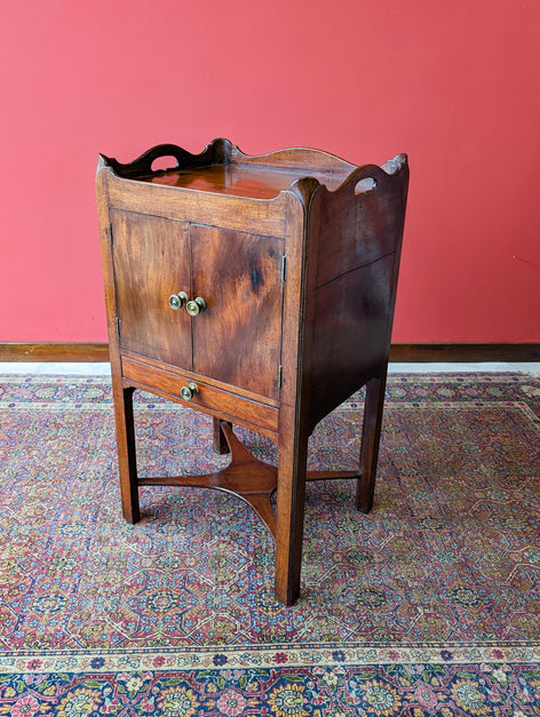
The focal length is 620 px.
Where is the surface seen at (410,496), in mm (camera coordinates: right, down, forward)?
(469, 464, 2083)

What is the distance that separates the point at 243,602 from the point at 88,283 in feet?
5.71

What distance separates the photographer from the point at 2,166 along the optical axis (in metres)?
2.65

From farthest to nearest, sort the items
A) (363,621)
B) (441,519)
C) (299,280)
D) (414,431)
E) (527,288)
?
1. (527,288)
2. (414,431)
3. (441,519)
4. (363,621)
5. (299,280)

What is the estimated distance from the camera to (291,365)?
138 centimetres

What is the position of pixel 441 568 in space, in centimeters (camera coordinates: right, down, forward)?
(48, 60, 177)

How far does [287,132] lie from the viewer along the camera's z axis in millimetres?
2646

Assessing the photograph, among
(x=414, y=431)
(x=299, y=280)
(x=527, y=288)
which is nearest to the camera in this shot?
(x=299, y=280)

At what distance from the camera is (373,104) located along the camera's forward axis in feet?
8.57

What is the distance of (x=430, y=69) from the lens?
8.44 feet

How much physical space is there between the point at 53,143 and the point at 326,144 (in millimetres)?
1172

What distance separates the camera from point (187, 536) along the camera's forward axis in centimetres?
187

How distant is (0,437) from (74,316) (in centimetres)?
76

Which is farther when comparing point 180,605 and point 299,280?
point 180,605

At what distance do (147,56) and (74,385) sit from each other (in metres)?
1.43

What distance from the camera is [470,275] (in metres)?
2.90

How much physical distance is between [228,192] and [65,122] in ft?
4.71

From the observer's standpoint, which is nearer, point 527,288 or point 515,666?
point 515,666

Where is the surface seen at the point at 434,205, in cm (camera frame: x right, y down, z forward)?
(73, -68, 277)

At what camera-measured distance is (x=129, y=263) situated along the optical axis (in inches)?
62.0

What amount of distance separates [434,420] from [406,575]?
94cm

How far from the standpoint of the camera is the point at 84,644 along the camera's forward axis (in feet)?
4.89

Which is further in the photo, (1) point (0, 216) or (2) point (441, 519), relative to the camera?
(1) point (0, 216)
